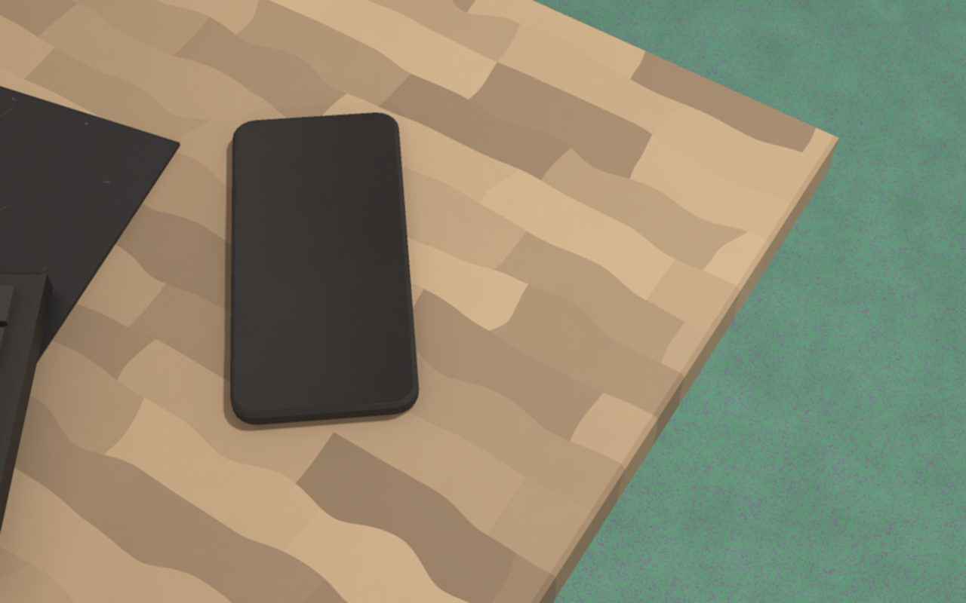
- Compared with pixel <825, 208>, is the phone seen at <320, 271> closer to the camera?
- Yes
- Compared with pixel <192, 401>, is pixel <883, 6> closer to the camera?
- No
- How far from the camera would you say pixel <307, 133> is in centimeters?
- 60.2 cm from the camera.
- how far apart pixel <388, 140> and the phone seen at <320, 271>
Give it in centimeters.
- About 7.2 cm.
- Can you tell how far pixel <281, 206> is from the camera in centimeters?
- It's about 58.0 cm away.
- Camera distance of pixel <388, 140> in centimeters?
- I'd estimate 60.0 cm.
